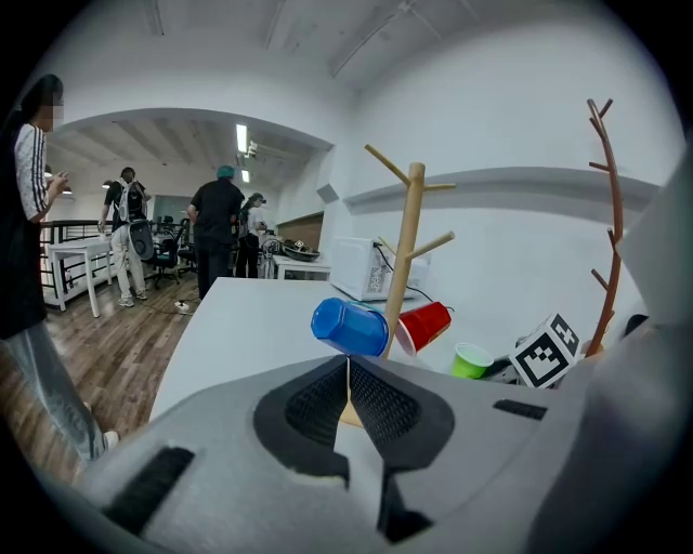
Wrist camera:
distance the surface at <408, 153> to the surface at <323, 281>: 110.3 cm
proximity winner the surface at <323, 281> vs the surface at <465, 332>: the surface at <465, 332>
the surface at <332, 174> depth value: 164.1 cm
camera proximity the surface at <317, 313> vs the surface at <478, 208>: the surface at <317, 313>
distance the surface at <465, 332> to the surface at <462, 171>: 81.4 cm
